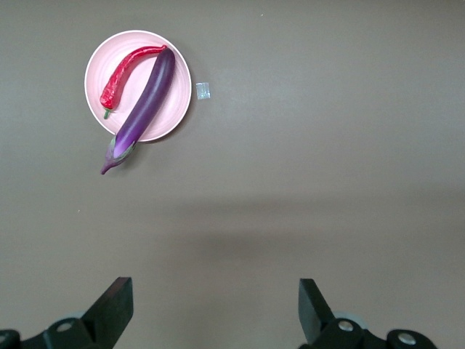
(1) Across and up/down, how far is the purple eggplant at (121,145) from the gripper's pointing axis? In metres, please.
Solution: It's 0.188 metres left and 0.089 metres up in the gripper's frame.
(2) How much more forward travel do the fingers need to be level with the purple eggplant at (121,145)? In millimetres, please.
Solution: 336 millimetres from the fingertips.
